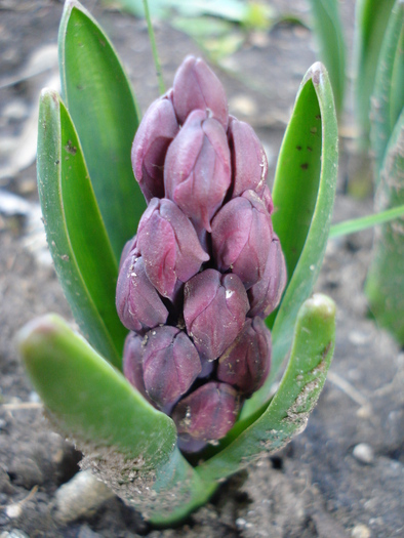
> Less than 0.2m from the camera: is that where the purple flower bud @ (198, 168) is? Yes or no?
yes
> How far away from the viewer does the broad green leaf @ (300, 207) sit? No need to be exact.
~0.18m
> I need to know if the leaf blade with ridges @ (76, 230) is closer than 0.27m to the camera. Yes or no?
yes
> Of the small pebble @ (80, 497) and the flower bud cluster, which one is farther from the camera?
the small pebble
> How far does the surface at (97, 284) lie from the point of view of this shot? No need to be exact.
~0.18m
